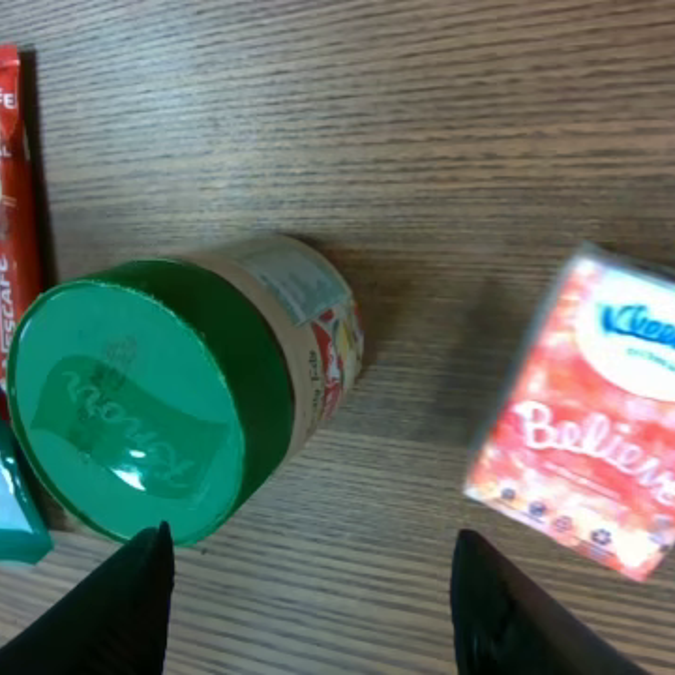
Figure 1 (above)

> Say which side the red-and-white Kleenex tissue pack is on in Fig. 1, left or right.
right
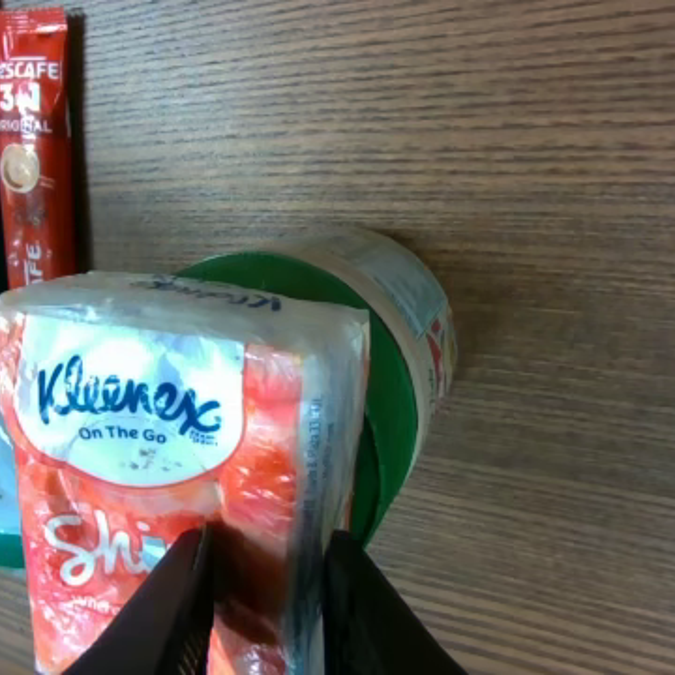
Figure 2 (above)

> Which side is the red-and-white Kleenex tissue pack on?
left
